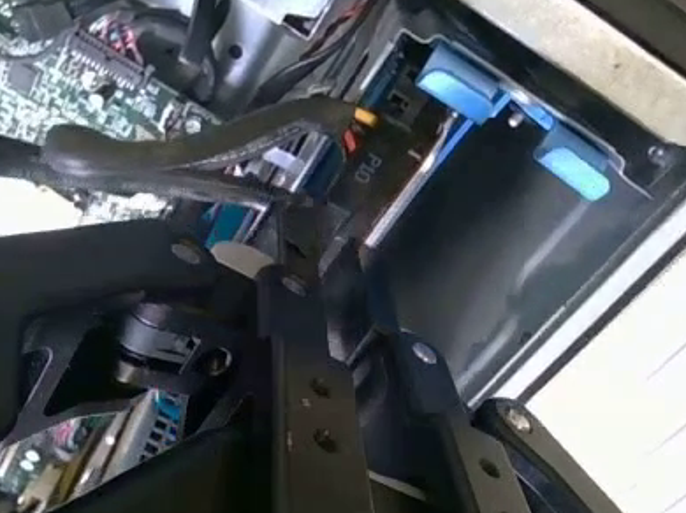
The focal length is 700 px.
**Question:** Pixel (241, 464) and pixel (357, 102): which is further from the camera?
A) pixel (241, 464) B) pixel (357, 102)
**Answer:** B) pixel (357, 102)

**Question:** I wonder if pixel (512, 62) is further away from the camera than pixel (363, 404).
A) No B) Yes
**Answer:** B) Yes

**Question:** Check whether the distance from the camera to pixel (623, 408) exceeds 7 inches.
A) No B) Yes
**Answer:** B) Yes

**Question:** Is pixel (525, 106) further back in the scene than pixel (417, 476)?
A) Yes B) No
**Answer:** A) Yes

